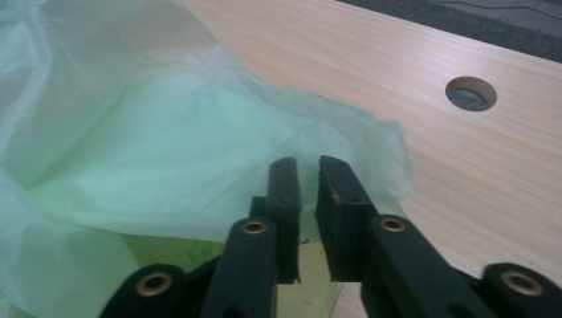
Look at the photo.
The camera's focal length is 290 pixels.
depth excess of the spot at pixel column 446, row 256 over the spot at pixel column 355, row 263: 0.155 m.
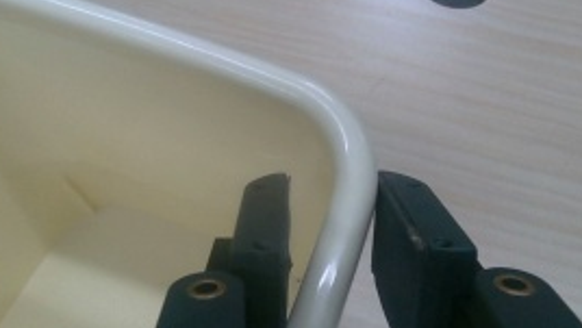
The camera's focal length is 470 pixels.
depth excess of the spot at pixel column 211, row 33 over the spot at pixel column 35, row 289: 0.088 m.
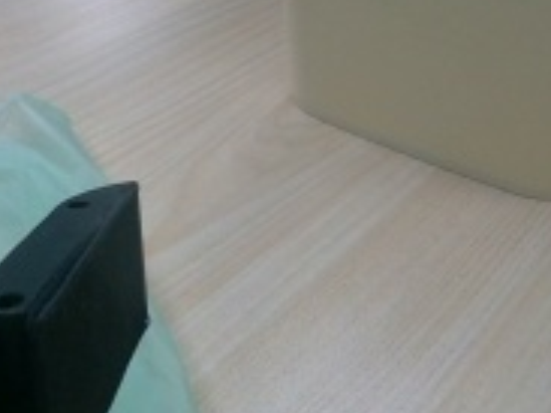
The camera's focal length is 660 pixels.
depth excess of the spot at pixel column 136, row 110 over the spot at pixel column 423, row 375: 0.111 m.
